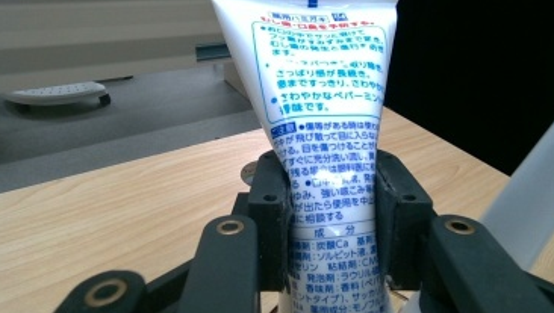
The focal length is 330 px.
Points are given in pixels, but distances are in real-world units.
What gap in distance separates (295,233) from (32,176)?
1.352 m

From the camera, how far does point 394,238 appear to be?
78 mm

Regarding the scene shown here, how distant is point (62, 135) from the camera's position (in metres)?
1.357

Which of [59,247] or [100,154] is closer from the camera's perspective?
[59,247]

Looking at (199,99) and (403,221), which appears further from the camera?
(199,99)

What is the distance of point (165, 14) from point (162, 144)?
1.612 feet

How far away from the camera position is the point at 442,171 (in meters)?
0.367

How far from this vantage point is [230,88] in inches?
72.27

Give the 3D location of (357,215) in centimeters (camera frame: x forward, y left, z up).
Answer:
(8.7, -2.2, -1.6)

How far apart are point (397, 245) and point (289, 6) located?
0.245ft

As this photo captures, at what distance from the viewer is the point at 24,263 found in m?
0.246

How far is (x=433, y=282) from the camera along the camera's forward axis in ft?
0.228

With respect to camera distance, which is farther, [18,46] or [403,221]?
[18,46]

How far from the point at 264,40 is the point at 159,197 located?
0.823ft

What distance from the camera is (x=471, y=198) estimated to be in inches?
12.99

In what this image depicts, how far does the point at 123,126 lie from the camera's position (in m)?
1.441

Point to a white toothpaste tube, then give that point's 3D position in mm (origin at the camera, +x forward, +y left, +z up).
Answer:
(323, 89), at (91, -13, 19)

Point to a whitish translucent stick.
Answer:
(553, 173)

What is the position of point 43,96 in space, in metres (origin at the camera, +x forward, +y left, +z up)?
(1.385, 0.957, 0.249)
